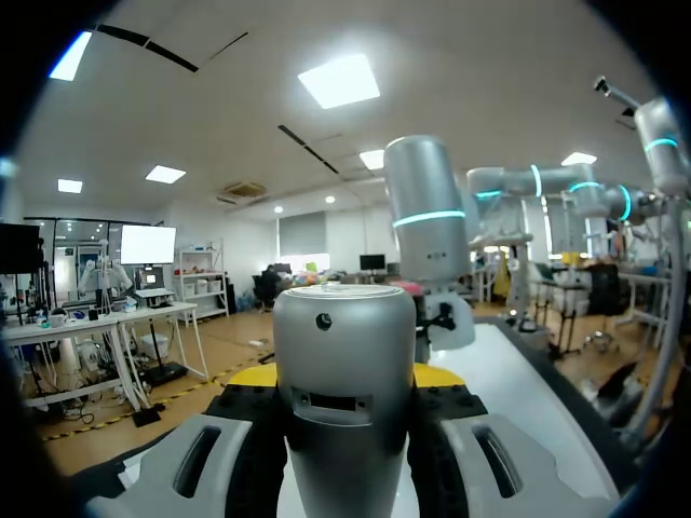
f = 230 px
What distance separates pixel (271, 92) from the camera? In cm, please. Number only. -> 159.1
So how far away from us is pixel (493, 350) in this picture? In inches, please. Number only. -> 19.8
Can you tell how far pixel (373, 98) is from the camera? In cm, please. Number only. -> 185.0
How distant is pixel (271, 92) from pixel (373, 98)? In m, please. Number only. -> 1.005
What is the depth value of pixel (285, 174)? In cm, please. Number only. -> 360.0
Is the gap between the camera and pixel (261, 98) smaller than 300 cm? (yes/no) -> yes
